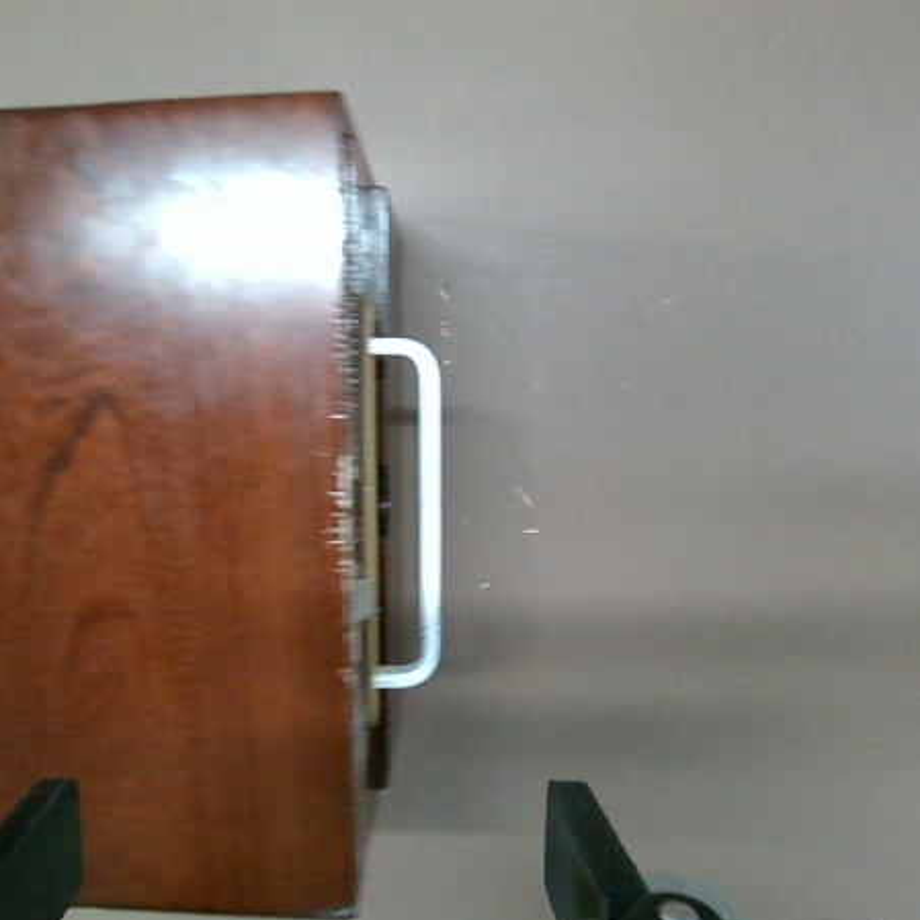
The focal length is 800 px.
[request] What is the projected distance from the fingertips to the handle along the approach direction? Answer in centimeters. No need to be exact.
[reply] 21 cm
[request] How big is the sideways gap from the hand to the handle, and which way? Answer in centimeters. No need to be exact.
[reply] 2 cm right
